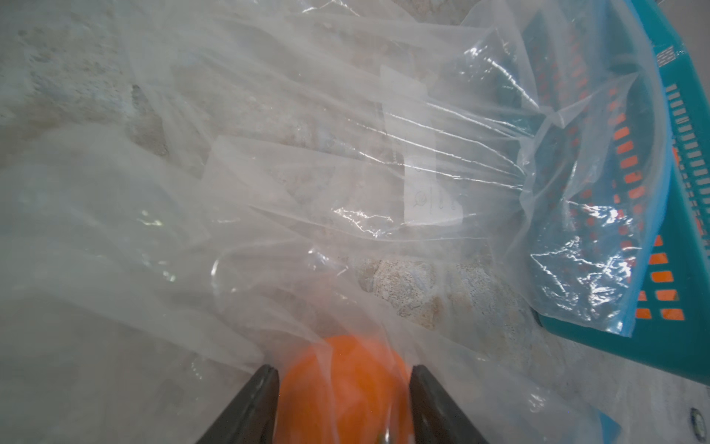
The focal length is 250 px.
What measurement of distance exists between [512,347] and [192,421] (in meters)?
0.230

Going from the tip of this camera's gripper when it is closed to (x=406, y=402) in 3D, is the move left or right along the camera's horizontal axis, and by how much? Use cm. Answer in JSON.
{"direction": "right", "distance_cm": 2.3}

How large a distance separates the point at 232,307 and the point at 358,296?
7.1 centimetres

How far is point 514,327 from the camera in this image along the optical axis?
0.701ft

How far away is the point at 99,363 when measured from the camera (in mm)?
98

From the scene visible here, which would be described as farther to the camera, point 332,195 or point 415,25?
point 415,25

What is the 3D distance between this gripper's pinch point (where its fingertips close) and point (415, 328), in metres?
0.086

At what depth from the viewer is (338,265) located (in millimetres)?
151

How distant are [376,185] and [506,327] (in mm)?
159

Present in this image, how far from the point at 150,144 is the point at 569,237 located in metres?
0.249

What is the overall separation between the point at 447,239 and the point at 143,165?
0.197 meters

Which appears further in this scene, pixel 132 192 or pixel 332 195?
pixel 332 195

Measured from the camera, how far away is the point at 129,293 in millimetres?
107

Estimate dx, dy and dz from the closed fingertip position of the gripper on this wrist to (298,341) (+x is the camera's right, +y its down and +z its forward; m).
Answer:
(-0.027, 0.006, 0.038)

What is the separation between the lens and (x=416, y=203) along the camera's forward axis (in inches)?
7.39

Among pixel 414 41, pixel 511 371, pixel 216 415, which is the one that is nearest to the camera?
pixel 216 415

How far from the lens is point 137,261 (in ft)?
0.362

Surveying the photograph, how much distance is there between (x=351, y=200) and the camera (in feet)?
0.536

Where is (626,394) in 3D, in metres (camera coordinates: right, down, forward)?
(0.310, 0.174, 0.275)

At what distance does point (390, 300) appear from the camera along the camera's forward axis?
16.3 centimetres

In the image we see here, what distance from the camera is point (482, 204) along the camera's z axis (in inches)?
8.72

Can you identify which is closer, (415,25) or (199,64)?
(199,64)

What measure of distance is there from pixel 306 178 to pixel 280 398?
0.350 feet

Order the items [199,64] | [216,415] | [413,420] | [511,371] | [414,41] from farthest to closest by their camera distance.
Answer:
[414,41] → [511,371] → [199,64] → [216,415] → [413,420]

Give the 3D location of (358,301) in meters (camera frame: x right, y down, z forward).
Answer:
(0.006, 0.043, 0.153)

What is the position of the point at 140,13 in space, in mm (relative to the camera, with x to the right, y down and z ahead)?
(-111, -107, 132)

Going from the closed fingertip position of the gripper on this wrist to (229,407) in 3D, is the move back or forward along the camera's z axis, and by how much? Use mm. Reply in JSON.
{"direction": "back", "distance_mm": 25}
